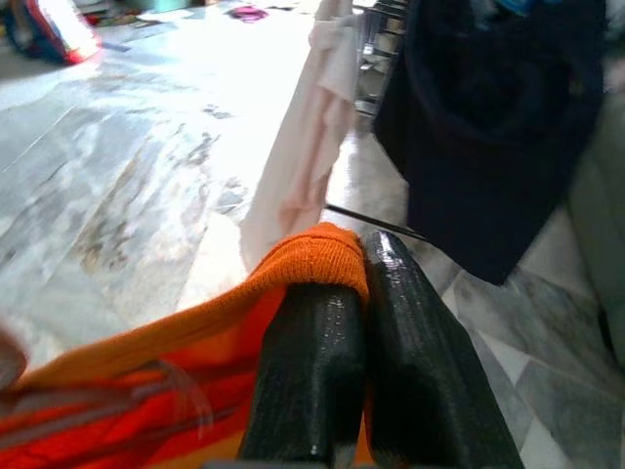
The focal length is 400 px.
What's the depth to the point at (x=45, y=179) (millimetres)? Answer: 1127 millimetres.
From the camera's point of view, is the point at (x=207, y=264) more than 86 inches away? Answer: No.
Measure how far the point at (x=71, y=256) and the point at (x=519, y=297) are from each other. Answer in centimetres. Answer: 116.9 centimetres.
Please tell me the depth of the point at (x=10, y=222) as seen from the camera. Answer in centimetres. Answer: 100.5 centimetres.
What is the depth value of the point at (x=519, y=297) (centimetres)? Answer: 108.8 centimetres.
